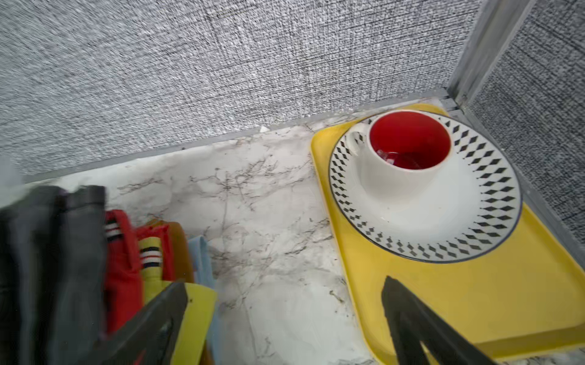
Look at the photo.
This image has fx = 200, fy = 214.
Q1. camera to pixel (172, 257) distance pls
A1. 24.1 centimeters

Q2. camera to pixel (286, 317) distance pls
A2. 23.7 centimeters

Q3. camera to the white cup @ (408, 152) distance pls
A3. 27.5 centimeters

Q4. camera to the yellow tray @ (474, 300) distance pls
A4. 21.3 centimeters

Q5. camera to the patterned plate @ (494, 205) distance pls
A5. 23.1 centimeters

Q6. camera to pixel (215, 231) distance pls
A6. 31.8 centimeters

